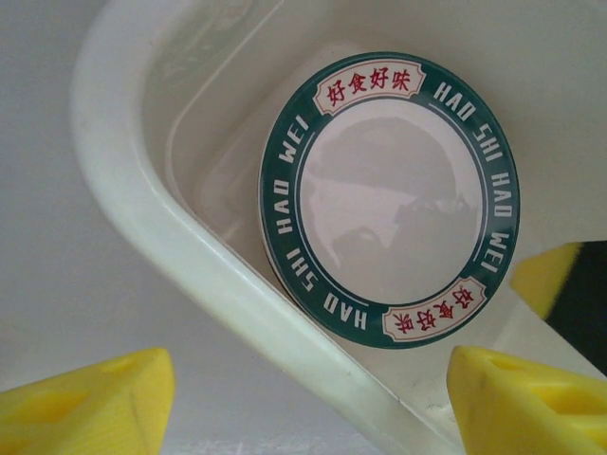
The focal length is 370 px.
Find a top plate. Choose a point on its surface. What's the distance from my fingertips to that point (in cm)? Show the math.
Where the fingertips would meet: pixel (310, 365), depth ≈ 9.4 cm
Top plate: pixel (389, 184), depth ≈ 24.8 cm
Ahead = object depth − fingertip depth = 24.8 − 9.4 = 15.4 cm
Right of the fingertips ≈ 5.5 cm
Down from the fingertips ≈ -6.3 cm
Straight-line distance = √(ahead² + right² + down²) = √(15.4² + 5.5² + (-6.3)²) = 17.5 cm
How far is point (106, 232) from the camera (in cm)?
23.7
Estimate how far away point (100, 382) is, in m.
0.073
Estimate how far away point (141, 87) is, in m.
0.083
